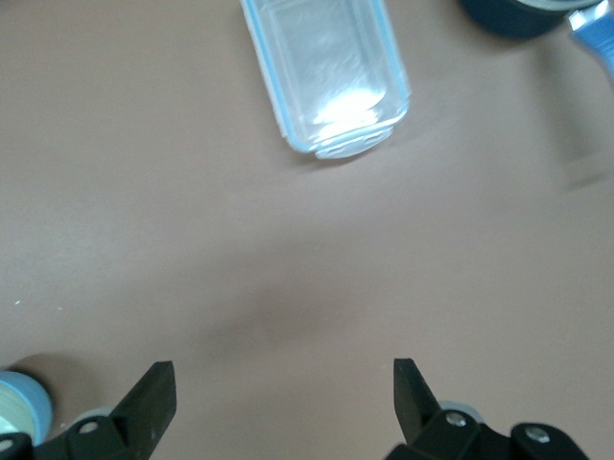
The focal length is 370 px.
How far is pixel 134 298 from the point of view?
49.0cm

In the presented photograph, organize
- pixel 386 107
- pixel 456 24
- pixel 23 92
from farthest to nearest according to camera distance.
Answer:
1. pixel 23 92
2. pixel 456 24
3. pixel 386 107

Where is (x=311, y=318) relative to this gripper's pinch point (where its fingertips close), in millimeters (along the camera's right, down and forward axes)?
(13, 53, 317)

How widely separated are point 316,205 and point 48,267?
0.366 metres

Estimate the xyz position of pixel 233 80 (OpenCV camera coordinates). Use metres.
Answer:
(-0.093, -0.185, 0.454)

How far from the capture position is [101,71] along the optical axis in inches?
18.11

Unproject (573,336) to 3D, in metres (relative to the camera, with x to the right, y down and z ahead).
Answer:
(0.336, 0.134, 0.468)

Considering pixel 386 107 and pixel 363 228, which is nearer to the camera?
pixel 386 107

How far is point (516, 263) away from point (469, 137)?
0.550 feet

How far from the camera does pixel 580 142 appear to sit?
44.3 centimetres

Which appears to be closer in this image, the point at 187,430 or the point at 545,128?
the point at 545,128

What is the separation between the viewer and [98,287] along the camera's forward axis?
0.491 m

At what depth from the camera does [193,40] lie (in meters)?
0.451

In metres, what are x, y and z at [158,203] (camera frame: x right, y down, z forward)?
(-0.193, -0.036, 0.475)

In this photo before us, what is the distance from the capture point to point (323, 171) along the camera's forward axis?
0.461 meters

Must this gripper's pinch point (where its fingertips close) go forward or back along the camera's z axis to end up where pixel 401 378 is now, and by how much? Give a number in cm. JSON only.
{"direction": "back", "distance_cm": 2.9}

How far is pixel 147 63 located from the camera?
456 millimetres

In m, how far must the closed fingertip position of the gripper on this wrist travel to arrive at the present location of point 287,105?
0.302

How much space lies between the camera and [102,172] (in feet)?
1.554

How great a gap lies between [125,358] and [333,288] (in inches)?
11.74

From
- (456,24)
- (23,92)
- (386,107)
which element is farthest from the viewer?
(23,92)

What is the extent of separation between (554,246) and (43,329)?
67.8 centimetres

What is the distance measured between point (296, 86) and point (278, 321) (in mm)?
287

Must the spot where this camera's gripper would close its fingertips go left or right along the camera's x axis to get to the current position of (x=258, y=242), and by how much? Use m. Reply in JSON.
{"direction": "left", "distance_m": 0.054}

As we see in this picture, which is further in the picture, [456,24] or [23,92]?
[23,92]

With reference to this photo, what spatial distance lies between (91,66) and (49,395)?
0.445m

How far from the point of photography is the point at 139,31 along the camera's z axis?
453 millimetres
